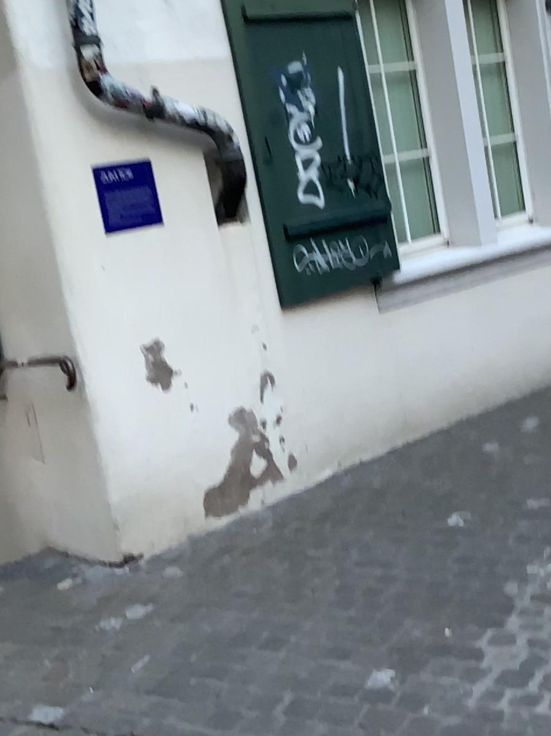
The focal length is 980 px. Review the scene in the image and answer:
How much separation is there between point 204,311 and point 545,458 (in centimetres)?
165

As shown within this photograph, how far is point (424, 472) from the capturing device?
448 centimetres

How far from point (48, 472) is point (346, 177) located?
196cm

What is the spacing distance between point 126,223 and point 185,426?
90 cm

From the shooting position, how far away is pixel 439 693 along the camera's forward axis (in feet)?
8.66

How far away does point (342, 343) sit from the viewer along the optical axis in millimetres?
4795

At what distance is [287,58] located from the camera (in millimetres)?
4504

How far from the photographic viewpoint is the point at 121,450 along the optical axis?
4.03 metres

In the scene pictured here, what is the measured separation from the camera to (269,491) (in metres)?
4.54

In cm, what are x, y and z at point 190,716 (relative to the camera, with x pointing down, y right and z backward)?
(93, -23, -273)

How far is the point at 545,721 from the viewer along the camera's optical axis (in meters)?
2.45

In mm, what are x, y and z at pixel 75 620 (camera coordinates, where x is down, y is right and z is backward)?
(880, -701, -3566)

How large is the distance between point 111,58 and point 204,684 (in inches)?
96.6

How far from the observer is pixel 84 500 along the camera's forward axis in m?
4.38

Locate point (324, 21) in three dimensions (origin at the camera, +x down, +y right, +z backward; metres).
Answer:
(-1.68, 0.23, -4.63)

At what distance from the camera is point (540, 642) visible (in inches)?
111

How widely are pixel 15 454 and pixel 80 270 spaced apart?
3.50 feet
